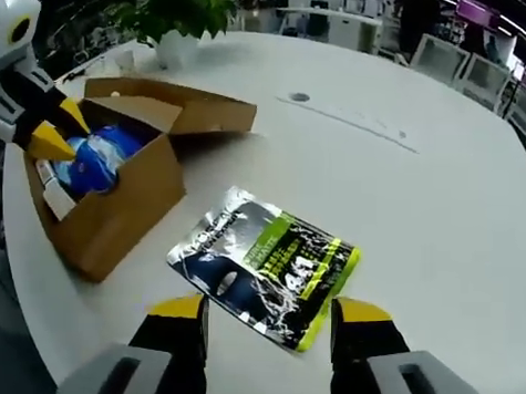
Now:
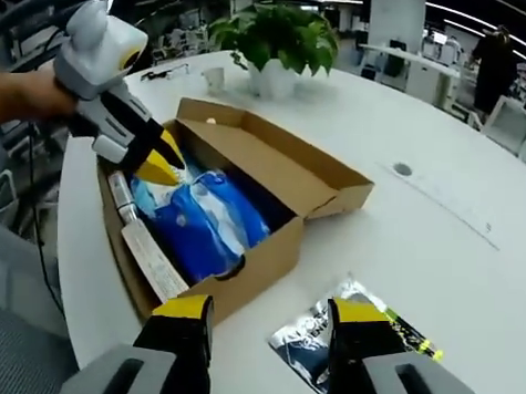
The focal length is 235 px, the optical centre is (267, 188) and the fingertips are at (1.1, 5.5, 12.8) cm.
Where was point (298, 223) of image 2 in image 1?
[163, 138]
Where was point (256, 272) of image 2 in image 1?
[139, 192]
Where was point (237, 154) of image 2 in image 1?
[130, 110]
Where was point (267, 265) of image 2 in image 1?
[149, 186]
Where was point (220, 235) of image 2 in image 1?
[108, 166]
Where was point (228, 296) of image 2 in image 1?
[118, 216]
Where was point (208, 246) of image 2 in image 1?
[99, 177]
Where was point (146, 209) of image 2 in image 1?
[65, 178]
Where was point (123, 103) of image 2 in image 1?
[24, 77]
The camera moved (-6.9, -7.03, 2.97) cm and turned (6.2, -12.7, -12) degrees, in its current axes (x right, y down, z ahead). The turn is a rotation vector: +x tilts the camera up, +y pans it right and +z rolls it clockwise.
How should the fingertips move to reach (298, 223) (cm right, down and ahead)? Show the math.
Same point in image 1: (163, 138)
Lens distortion: too large to triangulate
Depth ≈ 20.1 cm
Right of the camera = (x - centre x) × depth / focal length = (298 - 267) × 20.1 / 235 = 2.7 cm
Down from the camera = (y - centre y) × depth / focal length = (223 - 188) × 20.1 / 235 = 3.0 cm
From the fingertips = (right, down, depth) - fingertips = (2.7, 3.0, 20.1) - (1.1, 5.5, 12.8) = (1.6, -2.5, 7.3) cm
Between the fingers? no
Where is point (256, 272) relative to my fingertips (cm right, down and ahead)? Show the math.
Same point in image 1: (139, 192)
Lens distortion: too large to triangulate
Depth ≈ 19.6 cm
Right of the camera ≈ -1.0 cm
Down from the camera ≈ 7.4 cm
From the fingertips = (right, down, depth) - fingertips = (-1.0, 7.4, 19.6) - (1.1, 5.5, 12.8) = (-2.1, 1.9, 6.8) cm
Between the fingers? no
